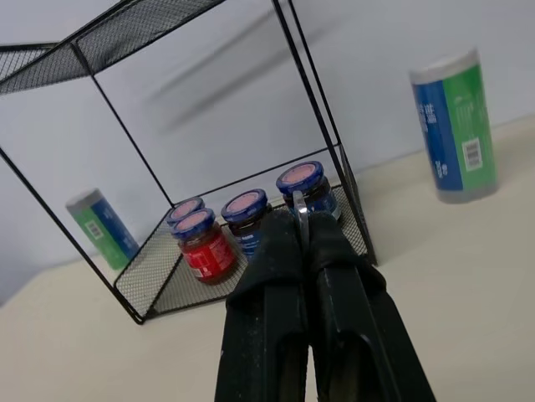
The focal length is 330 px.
[request] the jam at x=206, y=251 how wide
[reply] It measures about 0.055 metres.
[request] Please report the distance between the lens and the jam at x=206, y=251.
[reply] It's about 0.387 metres away.
[request] Estimate the actual length of the jam at x=206, y=251.
[reply] Best guess, 0.087 metres.
